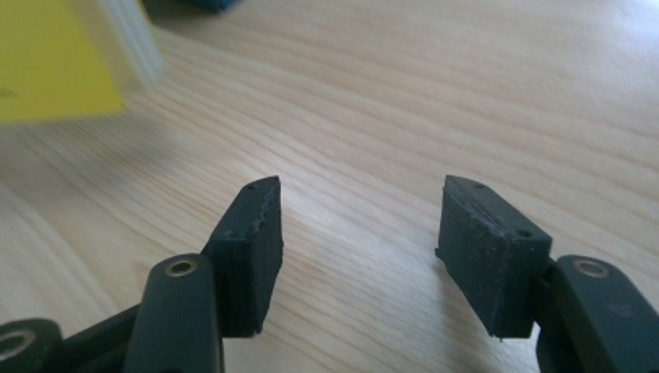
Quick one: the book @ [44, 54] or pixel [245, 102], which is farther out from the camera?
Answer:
That would be pixel [245, 102].
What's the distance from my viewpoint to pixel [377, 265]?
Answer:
I'd say 116mm.
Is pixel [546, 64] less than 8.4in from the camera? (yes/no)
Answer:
yes
